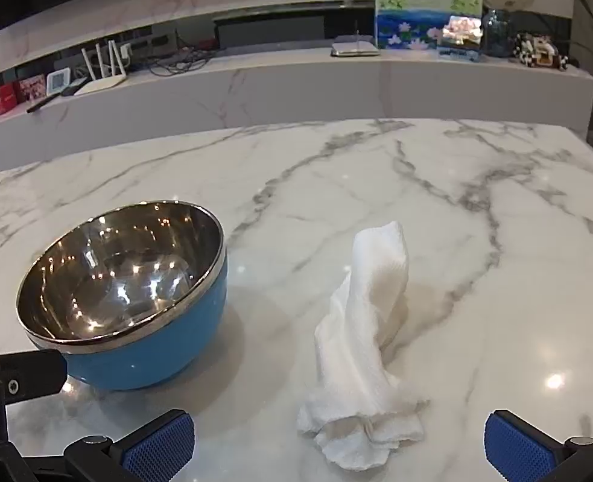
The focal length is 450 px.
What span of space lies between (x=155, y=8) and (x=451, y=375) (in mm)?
1794

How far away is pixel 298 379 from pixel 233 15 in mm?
1717

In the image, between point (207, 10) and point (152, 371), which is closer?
point (152, 371)

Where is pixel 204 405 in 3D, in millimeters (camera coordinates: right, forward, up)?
(-54, 244, -93)

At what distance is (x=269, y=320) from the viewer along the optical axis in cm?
29.8

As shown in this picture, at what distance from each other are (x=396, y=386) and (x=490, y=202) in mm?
247

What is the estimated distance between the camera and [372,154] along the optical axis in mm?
504

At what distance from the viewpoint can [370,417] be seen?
8.23 inches

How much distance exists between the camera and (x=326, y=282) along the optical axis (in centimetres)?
32.6

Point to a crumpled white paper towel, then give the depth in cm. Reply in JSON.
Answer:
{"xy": [365, 358], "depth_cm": 22.9}

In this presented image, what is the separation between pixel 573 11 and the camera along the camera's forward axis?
1.40 m

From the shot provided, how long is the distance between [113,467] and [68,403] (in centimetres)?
22.0

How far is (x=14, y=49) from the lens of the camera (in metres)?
1.66

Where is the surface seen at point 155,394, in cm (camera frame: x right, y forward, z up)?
(-8.7, 25.4, -9.0)

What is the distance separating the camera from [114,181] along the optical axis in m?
0.53

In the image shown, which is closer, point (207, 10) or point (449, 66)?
point (449, 66)

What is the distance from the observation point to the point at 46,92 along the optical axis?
1.72m

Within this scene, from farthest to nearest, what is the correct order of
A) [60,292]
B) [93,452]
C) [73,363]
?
[60,292], [73,363], [93,452]
